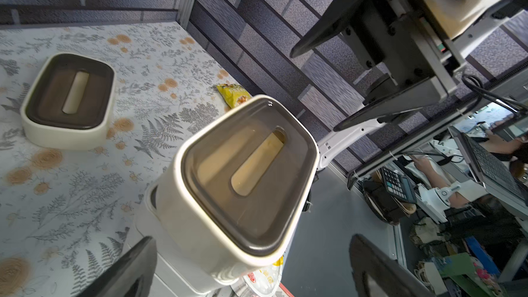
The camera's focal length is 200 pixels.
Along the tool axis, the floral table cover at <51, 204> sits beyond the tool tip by 7.1 in.
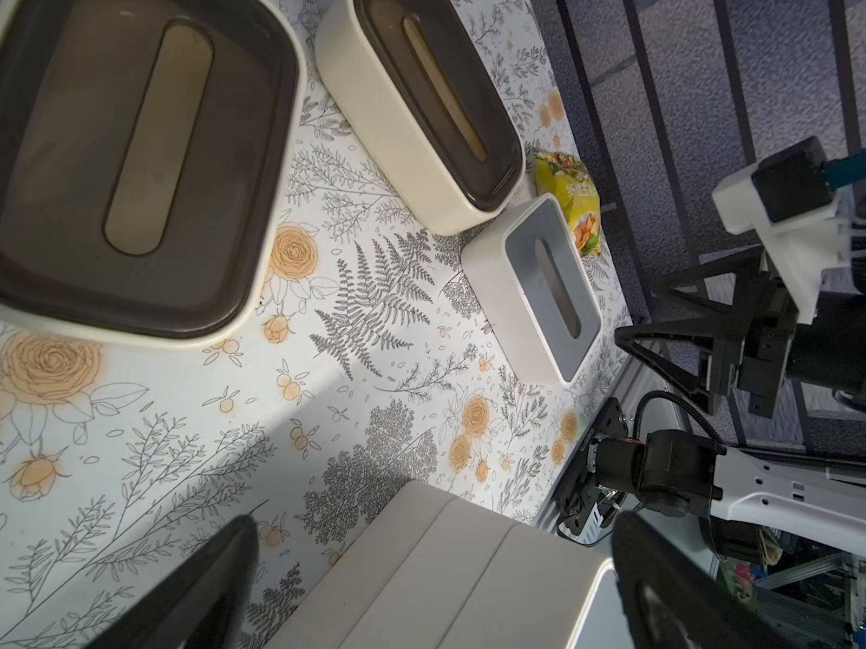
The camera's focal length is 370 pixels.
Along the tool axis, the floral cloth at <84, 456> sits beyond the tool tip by 3.3 in.
